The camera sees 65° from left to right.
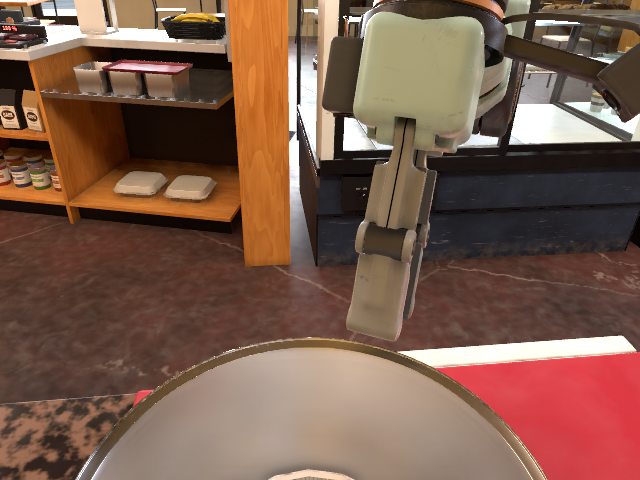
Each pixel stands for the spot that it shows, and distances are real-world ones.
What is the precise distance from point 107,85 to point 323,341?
2.204m

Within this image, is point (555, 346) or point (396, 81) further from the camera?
point (555, 346)

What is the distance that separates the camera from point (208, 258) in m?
2.255

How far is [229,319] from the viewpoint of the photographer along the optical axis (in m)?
1.892

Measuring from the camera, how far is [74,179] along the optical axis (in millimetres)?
2469

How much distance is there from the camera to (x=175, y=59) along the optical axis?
8.632 ft

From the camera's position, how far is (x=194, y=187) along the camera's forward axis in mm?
2470

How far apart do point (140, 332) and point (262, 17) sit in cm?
119.2

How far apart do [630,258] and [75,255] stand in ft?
8.371

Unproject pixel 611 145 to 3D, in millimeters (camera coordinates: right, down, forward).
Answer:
(1210, -392, 2076)

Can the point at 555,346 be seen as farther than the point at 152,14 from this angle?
No

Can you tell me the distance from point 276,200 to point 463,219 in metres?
0.819

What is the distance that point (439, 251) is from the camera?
2256 millimetres

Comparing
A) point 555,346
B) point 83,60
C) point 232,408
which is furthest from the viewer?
point 83,60

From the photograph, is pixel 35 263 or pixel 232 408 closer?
pixel 232 408

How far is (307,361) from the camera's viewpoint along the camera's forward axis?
0.279 m

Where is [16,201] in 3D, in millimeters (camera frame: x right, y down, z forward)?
(-1557, -197, 2565)

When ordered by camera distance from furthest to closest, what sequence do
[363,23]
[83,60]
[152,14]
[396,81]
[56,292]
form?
[152,14]
[83,60]
[56,292]
[363,23]
[396,81]

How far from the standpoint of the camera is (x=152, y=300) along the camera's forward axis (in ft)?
6.503

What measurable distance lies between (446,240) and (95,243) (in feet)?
5.319

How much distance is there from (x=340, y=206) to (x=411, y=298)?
1.784m

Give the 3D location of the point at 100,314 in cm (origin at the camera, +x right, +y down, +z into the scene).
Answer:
(-83.4, 28.3, 190.1)

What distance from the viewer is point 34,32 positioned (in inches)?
87.28
